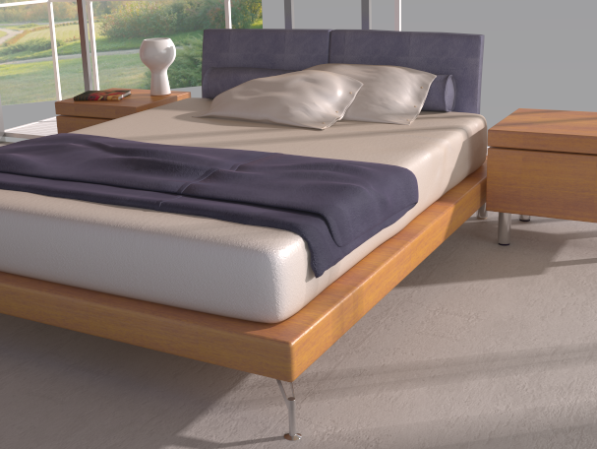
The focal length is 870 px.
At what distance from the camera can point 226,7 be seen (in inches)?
251

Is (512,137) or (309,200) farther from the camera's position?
(512,137)

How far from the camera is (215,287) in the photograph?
8.72 feet

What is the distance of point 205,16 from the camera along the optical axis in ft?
79.8

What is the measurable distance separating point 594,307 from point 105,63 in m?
21.6

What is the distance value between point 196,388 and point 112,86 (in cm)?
2188

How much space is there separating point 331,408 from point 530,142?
1.76 meters

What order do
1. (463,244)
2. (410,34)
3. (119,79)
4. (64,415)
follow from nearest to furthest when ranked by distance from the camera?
(64,415) < (463,244) < (410,34) < (119,79)

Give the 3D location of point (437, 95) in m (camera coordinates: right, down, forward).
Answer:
(0.69, -0.65, 4.38)

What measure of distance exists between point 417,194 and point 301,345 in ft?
3.35

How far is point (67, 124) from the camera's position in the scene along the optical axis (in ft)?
17.1

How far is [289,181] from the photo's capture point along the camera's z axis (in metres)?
3.11

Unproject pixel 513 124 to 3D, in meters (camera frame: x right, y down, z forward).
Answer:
(1.00, -0.47, 4.11)

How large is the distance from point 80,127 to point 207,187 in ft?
7.78

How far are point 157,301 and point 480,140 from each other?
6.81ft

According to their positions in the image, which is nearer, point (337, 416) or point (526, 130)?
point (337, 416)

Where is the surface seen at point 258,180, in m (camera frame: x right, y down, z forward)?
(-0.15, -0.16, 3.14)

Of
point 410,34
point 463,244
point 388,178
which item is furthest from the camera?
point 410,34

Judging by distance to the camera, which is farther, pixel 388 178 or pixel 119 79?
pixel 119 79

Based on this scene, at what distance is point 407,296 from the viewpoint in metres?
3.64

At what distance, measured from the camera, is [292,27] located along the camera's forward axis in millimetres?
5347

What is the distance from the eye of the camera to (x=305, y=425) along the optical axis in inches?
106

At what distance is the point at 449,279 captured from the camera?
382 cm
